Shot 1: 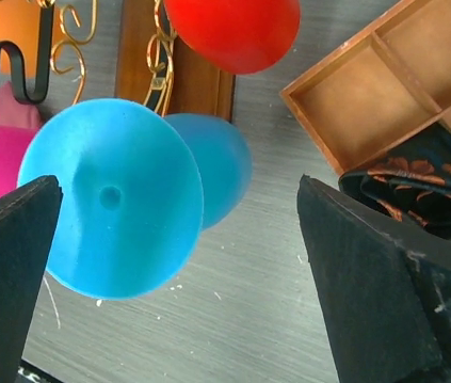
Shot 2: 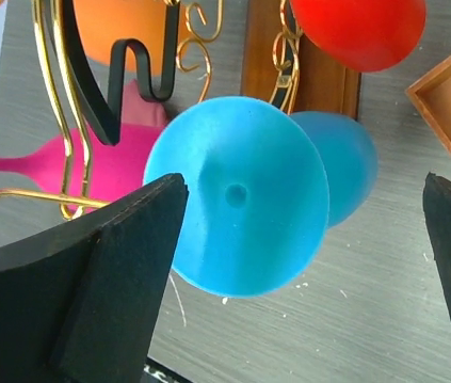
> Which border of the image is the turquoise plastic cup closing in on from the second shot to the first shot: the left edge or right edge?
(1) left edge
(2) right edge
1
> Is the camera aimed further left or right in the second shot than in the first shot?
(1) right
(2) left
2
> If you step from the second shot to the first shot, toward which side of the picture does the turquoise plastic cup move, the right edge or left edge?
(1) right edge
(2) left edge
2
